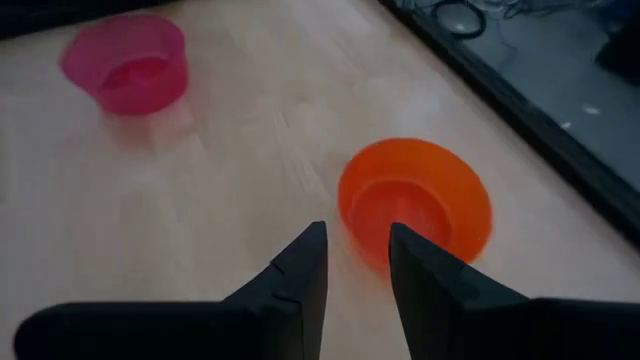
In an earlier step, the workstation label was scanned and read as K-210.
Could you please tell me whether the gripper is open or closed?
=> It is open.
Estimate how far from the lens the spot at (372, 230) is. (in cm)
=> 28.1
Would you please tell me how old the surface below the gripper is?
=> I'm sorry, but I can't tell the age of the surface from this photo.
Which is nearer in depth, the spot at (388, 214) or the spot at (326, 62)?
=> spot at (388, 214)
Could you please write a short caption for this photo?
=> A robot gripper reaches over a pale surface holding a pink bowl and an orange bowl.
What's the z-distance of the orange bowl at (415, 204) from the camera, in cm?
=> 29.7
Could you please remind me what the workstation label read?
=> The workstation label read K-210.
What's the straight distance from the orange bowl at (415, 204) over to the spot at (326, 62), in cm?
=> 21.2
